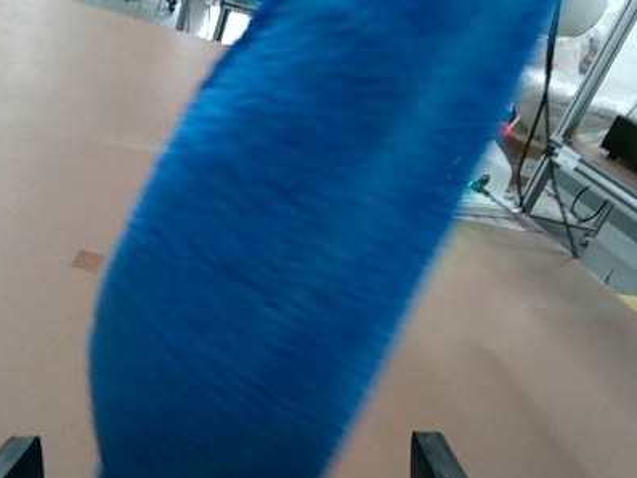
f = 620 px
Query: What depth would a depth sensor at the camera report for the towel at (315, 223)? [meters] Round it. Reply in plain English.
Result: Looks like 0.12 m.
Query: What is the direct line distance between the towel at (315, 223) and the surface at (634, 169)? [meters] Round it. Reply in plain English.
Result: The distance is about 1.87 m.
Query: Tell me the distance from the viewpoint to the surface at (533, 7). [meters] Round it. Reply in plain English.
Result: 0.12 m, roughly.
